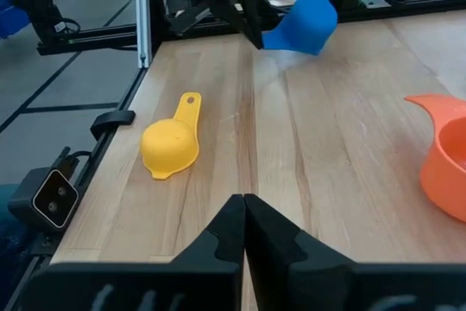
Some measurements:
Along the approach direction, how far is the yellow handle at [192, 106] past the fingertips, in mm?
roughly 267 mm
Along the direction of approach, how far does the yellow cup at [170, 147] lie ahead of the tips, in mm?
roughly 175 mm
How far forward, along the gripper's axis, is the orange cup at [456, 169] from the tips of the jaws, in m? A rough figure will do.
roughly 0.08 m
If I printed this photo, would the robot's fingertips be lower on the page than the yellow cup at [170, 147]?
yes
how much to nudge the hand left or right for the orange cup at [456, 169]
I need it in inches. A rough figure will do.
right 6 in
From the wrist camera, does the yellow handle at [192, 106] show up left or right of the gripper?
left
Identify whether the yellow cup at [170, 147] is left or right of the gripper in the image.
left
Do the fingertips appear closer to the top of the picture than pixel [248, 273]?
yes
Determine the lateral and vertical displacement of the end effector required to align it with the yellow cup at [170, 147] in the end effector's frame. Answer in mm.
left 55 mm / down 36 mm
